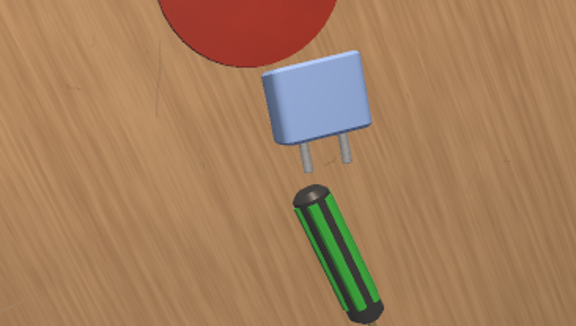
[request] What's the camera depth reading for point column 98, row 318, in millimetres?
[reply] 247 millimetres
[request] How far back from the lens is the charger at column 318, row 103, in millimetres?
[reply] 249 millimetres
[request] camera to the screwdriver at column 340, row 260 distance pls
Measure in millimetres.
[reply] 264 millimetres
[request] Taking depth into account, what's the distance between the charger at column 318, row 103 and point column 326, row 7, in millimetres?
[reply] 49 millimetres
